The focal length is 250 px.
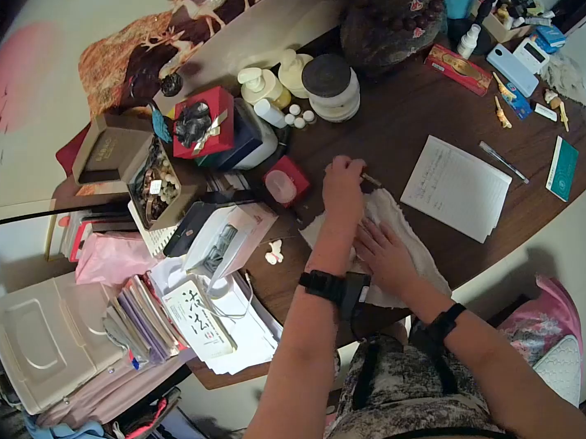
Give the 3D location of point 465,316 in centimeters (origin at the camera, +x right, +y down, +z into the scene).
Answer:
(27.3, 15.7, 31.6)

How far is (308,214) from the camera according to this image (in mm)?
517

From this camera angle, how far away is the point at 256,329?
1.766 feet

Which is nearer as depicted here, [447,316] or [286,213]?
[447,316]

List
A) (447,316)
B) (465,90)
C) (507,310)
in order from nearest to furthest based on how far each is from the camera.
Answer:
(447,316) → (465,90) → (507,310)

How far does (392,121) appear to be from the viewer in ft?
1.462

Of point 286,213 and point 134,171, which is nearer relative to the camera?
point 134,171

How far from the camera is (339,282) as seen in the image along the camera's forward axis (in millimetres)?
356

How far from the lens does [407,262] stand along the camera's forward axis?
1.407ft

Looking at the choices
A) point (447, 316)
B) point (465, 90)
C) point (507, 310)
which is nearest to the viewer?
point (447, 316)

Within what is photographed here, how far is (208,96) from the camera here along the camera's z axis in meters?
0.329

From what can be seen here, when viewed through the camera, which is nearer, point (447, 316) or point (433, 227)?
point (447, 316)

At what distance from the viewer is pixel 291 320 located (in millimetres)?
337

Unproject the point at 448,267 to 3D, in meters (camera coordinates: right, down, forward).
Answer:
(0.309, 0.097, 0.433)

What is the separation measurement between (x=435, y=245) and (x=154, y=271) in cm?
69.1

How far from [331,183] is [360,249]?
0.139 metres

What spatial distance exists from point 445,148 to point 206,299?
612 mm

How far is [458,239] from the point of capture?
421 millimetres

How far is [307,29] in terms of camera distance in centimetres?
36.7

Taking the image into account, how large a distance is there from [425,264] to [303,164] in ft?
1.040

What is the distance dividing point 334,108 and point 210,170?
9.74 inches

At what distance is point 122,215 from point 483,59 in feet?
3.126

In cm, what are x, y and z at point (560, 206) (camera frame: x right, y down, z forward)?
(59.3, -4.2, 32.7)
